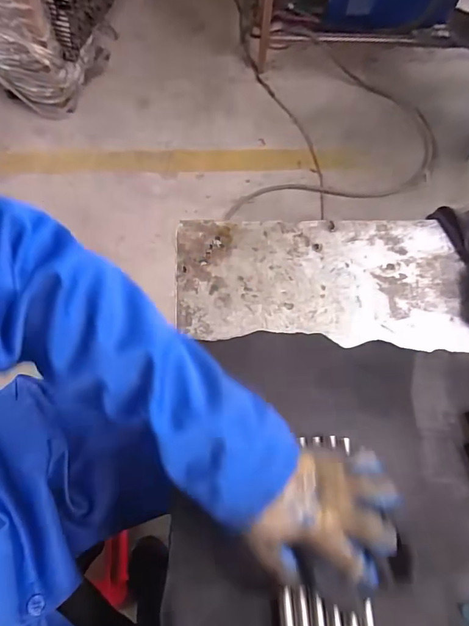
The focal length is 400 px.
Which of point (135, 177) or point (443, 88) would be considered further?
point (443, 88)

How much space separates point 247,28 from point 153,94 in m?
0.457

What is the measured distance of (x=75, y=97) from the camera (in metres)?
1.507

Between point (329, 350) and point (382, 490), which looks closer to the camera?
point (382, 490)

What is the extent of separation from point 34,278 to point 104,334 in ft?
0.189

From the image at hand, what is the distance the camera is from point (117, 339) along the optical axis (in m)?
0.291

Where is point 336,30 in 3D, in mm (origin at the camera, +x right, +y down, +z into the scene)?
(358, -944, 1614)

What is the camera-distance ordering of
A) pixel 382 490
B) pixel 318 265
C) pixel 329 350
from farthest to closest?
pixel 318 265, pixel 329 350, pixel 382 490

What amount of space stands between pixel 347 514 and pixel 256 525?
78 millimetres

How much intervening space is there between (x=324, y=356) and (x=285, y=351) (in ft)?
0.141

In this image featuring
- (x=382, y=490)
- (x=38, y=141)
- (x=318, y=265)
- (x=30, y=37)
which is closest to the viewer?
(x=382, y=490)

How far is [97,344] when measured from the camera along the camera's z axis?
0.943 feet

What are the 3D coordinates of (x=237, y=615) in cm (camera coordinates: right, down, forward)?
(0.3, 27.0, 31.3)

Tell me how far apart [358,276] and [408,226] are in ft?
0.316

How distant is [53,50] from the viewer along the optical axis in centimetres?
134.5

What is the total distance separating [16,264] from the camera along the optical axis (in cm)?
27.0

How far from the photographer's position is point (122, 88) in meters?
1.604

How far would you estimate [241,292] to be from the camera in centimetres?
46.7

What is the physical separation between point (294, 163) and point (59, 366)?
134.3cm

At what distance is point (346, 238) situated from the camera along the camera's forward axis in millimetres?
508

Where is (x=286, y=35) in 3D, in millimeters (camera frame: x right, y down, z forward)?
(183, -930, 1609)

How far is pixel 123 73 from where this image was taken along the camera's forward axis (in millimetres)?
1630

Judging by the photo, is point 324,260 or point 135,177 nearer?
point 324,260
